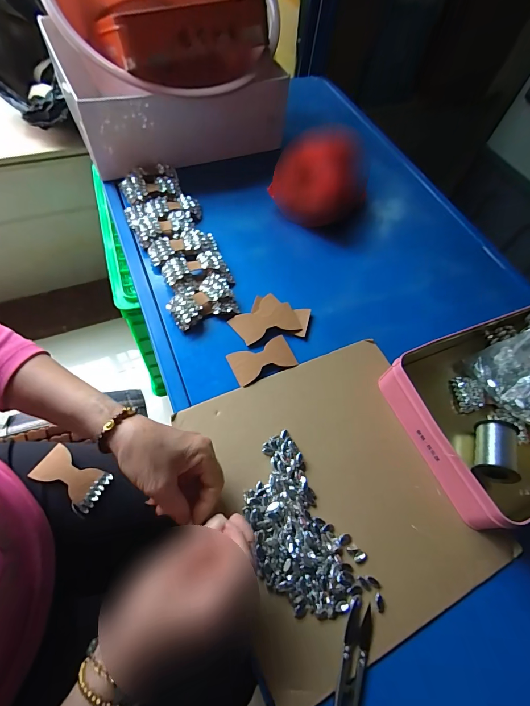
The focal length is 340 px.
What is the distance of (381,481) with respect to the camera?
37.7 cm

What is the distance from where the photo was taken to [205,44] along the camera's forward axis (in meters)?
0.533

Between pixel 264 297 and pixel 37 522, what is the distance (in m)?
0.381

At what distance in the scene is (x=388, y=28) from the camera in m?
1.049

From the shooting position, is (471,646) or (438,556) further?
(471,646)

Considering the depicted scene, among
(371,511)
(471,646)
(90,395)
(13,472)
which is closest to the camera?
(90,395)

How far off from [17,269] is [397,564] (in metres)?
1.449

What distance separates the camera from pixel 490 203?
1.087 meters

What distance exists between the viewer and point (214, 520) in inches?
10.77

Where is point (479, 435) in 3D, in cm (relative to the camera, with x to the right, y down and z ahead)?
(24.4, 9.5, 39.0)

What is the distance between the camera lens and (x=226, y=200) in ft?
1.949

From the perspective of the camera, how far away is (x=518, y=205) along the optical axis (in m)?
1.029

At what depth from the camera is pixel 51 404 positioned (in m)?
0.284

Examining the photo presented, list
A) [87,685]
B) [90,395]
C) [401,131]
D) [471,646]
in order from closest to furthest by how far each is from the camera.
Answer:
[87,685]
[90,395]
[471,646]
[401,131]

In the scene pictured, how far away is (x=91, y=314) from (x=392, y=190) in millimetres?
1037

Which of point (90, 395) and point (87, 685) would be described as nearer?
point (87, 685)

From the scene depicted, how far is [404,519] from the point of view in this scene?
1.163 ft

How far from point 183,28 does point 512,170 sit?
3.334ft

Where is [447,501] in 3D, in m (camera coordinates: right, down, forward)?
(0.198, 0.162, 0.369)

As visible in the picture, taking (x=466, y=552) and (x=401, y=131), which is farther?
(x=401, y=131)

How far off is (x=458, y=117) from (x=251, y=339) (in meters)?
1.479

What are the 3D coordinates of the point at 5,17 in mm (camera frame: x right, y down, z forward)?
(-715, -923, 950)

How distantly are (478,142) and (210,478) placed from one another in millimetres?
1727
